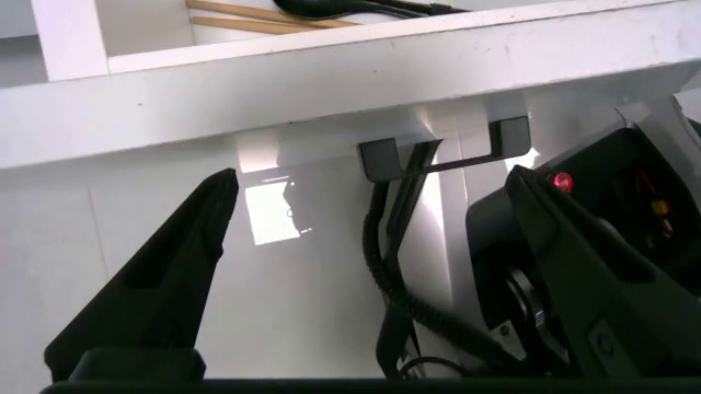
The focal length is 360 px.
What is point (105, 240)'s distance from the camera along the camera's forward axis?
650mm

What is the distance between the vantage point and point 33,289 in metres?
0.661

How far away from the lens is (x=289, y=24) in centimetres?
24.2

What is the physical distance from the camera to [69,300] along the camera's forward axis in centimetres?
66.6

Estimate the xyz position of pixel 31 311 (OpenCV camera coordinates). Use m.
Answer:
(-0.584, 0.194, 0.664)

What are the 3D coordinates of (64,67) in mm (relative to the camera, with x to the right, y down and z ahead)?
(-90, -43, 113)

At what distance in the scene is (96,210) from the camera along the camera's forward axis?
25.57 inches

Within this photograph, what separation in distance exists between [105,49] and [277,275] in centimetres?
57.5

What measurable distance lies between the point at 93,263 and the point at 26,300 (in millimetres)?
142

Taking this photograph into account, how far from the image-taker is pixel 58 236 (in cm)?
65.4

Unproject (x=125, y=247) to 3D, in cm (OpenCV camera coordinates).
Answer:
(-40.4, 7.7, 65.0)

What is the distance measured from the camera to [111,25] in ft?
0.399

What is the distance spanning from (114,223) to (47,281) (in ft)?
0.545

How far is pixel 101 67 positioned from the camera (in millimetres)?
115

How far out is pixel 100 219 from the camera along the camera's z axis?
2.134 ft
